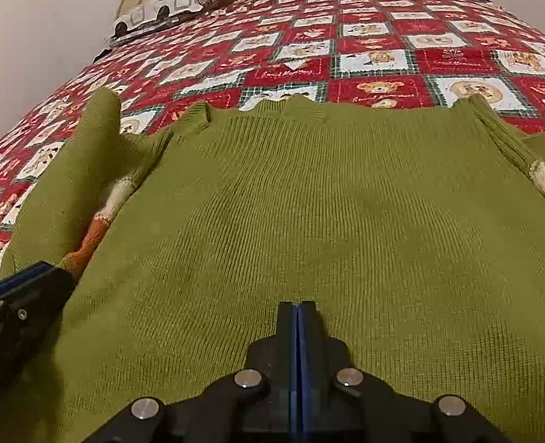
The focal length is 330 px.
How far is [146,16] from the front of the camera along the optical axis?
3.872ft

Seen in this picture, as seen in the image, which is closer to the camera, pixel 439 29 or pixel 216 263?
pixel 216 263

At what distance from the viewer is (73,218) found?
179mm

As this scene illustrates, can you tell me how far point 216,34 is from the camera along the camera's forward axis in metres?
0.669

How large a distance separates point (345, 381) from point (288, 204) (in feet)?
0.328

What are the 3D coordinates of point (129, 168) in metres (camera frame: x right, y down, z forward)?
(-0.102, -0.038, 0.218)

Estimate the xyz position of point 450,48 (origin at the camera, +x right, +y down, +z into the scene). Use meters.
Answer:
(0.215, -0.214, 0.322)

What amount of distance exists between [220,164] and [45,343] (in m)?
0.146

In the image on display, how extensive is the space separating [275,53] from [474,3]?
62.5 cm

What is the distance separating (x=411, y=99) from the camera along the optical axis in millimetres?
250

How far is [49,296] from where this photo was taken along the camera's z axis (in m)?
0.136

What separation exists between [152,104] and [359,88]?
0.249m

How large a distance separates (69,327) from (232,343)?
86mm

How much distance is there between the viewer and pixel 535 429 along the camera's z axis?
6.5 centimetres

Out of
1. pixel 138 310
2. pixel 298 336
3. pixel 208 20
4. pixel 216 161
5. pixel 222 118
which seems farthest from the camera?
pixel 208 20

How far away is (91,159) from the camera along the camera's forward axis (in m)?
0.195

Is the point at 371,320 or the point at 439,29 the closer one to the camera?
the point at 371,320

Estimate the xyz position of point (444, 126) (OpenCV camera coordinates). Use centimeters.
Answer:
(10.7, -6.0, 18.1)

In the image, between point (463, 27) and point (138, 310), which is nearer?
point (138, 310)

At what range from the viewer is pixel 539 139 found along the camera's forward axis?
0.150 meters

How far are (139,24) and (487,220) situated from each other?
1558mm

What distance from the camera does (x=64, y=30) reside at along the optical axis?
1559mm

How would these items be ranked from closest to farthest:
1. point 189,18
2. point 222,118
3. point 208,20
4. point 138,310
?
1. point 138,310
2. point 222,118
3. point 208,20
4. point 189,18
